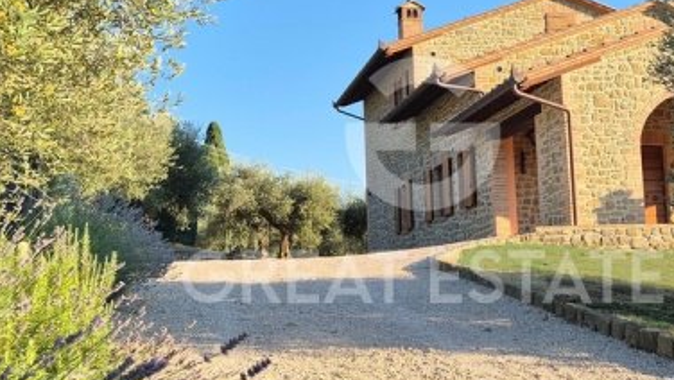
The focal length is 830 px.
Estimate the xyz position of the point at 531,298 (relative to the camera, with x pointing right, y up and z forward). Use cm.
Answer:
(228, -127, 952)

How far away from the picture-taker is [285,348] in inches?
295

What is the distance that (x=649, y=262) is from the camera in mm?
12720

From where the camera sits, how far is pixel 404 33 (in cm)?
2482

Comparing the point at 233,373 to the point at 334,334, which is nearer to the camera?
the point at 233,373

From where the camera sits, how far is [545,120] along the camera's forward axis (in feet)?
52.9

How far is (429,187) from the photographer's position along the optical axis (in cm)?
2209

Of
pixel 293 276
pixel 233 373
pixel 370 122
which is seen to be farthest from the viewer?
pixel 370 122

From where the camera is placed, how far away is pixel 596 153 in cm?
1530

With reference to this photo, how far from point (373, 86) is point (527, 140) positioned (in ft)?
29.3

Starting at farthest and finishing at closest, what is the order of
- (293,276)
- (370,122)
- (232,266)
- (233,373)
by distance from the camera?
(370,122)
(232,266)
(293,276)
(233,373)

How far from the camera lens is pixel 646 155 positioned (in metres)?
17.6

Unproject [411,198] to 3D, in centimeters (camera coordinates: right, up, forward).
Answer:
(216, -23, 2363)

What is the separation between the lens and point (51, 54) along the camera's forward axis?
4655mm

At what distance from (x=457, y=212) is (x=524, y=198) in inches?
93.8

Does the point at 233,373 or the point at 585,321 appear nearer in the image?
the point at 233,373

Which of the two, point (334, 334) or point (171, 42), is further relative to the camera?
point (334, 334)

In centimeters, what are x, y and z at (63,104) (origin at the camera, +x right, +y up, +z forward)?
(-176, 56, 563)

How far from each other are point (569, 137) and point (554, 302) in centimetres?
688

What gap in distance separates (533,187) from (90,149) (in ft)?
39.7

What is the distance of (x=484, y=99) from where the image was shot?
16.7 m

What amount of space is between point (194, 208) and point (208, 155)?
2654 mm

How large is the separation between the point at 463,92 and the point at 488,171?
2400 mm
